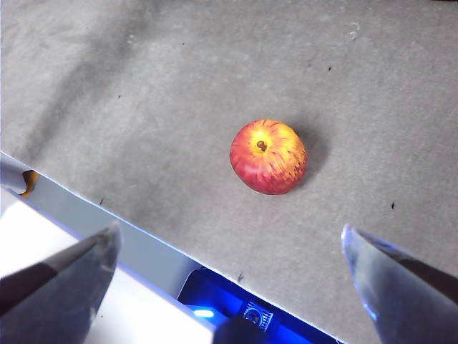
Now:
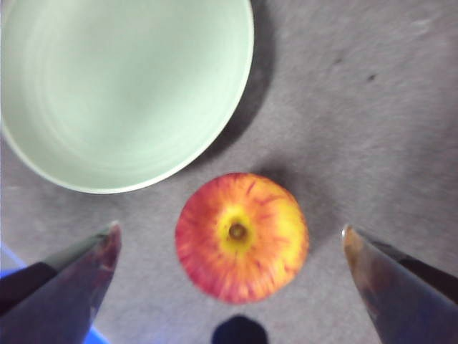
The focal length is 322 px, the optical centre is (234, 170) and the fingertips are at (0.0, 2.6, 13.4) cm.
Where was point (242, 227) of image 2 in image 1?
[264, 142]
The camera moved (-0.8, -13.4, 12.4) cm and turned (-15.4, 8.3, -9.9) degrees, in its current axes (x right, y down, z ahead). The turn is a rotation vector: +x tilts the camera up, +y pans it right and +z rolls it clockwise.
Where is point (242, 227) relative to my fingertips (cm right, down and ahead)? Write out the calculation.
Same point in image 1: (264, 142)
Lens distortion: small
Corrected for the turn = (264, 142) rotated by (15.4, -8.3, 9.9) degrees = (230, 53)
Shift in y = 53 - 227 = -174 px
Pixels from centre = 53 - 170 = -117 px
Depth = (focal length * move down - pixels from centre * move ahead) / shift = (322 * (-13.4) - (-117) * 12.4) / (-174) = (-4314.8 - (-1450.8)) / (-174) = -2864 / (-174) = 16.5 cm
Right of the camera = (x - centre x) * depth / focal length = (242 - 234) * 16.5 / 322 = 0.4 cm
Down from the camera = (y - centre y) * depth / focal length = (227 - 170) * 16.5 / 322 = 2.9 cm
From the fingertips = (right, down, depth) - fingertips = (0.4, 2.9, 16.5) - (0.0, 2.6, 13.4) = (0.4, 0.3, 3.1) cm
Would the fingertips close on that exact spot? no
